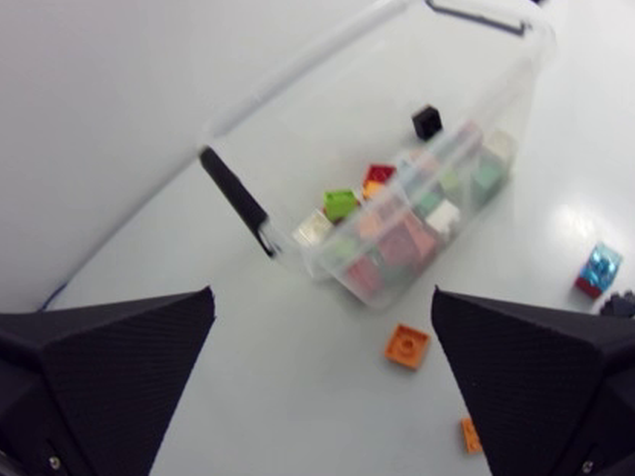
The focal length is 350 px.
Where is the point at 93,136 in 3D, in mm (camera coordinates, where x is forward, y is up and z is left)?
(456, 155, 362)

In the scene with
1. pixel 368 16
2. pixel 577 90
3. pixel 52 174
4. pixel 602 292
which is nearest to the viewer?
pixel 602 292

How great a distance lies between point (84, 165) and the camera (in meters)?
0.474

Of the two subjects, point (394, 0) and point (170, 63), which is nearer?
point (394, 0)

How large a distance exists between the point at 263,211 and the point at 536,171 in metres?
0.318

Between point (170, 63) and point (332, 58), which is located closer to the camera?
point (332, 58)

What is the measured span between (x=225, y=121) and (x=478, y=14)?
0.260 meters

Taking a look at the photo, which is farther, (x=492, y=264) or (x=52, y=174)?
(x=52, y=174)

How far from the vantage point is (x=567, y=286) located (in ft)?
0.872

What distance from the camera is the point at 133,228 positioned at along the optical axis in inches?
21.85

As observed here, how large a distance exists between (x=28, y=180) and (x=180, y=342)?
0.563m

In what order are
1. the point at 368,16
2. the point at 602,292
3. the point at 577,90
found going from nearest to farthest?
the point at 602,292 → the point at 368,16 → the point at 577,90

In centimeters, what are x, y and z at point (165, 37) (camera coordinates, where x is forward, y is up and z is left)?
(42.8, 30.2, 23.6)

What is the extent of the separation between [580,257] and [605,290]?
0.188ft

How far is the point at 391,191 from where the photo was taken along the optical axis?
178mm

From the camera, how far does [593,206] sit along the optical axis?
0.940 ft

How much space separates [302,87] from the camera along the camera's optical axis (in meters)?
0.305

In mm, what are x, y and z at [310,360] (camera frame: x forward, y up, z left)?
(330, -123, 7)

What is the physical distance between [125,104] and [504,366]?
0.574 metres

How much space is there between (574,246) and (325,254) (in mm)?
275

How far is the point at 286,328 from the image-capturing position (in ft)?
1.175

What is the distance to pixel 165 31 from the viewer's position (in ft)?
1.382

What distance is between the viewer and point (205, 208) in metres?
0.504
